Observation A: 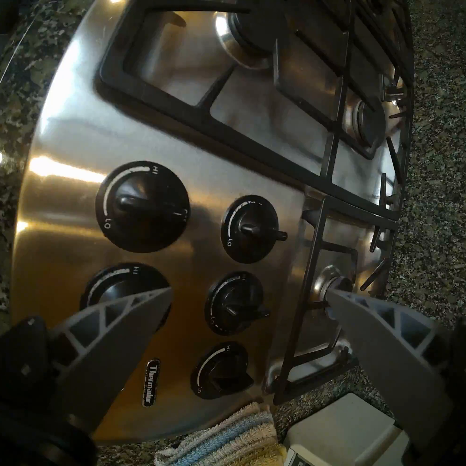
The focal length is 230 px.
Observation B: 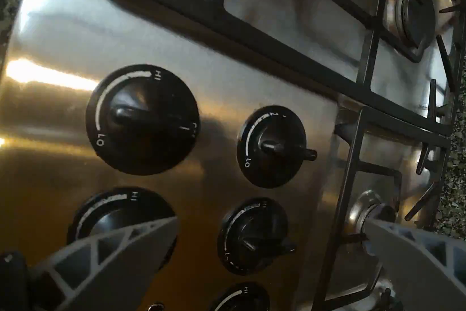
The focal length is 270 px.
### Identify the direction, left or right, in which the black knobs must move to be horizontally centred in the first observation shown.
right

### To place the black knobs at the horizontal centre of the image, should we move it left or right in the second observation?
right

